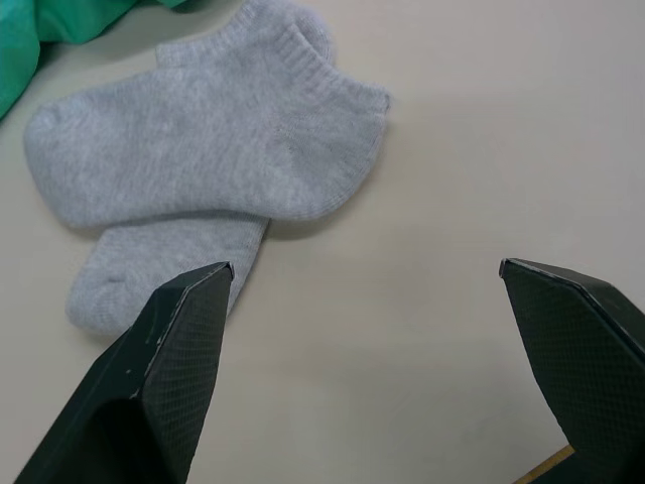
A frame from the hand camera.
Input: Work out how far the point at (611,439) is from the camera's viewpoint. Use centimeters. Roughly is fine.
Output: Close to 6 centimeters.
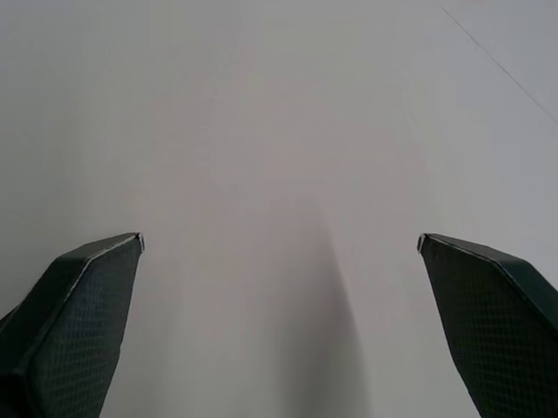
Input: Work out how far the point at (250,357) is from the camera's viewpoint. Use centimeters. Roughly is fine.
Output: Close to 10 centimeters.
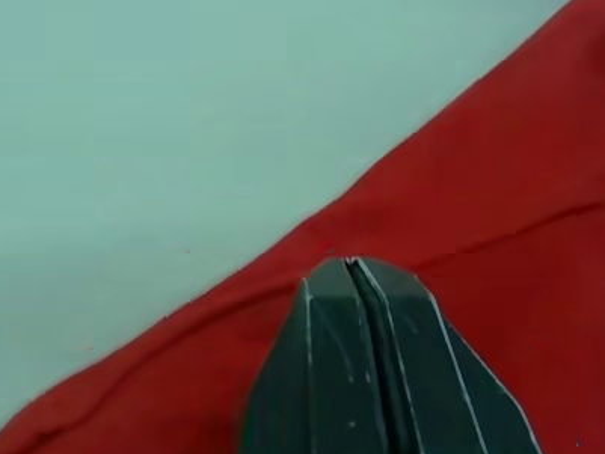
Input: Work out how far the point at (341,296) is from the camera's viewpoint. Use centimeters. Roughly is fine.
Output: Close to 7 centimeters.
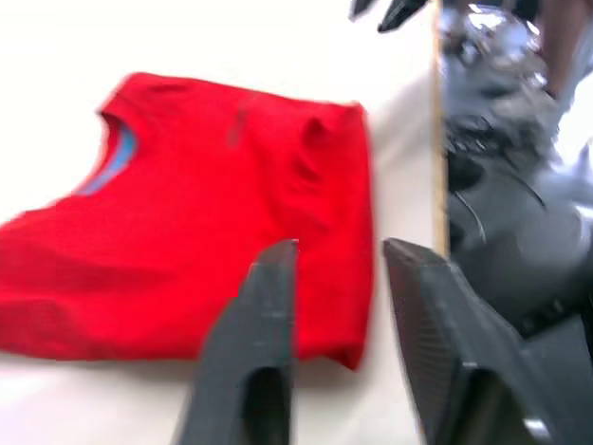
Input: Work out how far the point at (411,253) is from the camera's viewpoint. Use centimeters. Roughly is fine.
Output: Close to 8 centimeters.
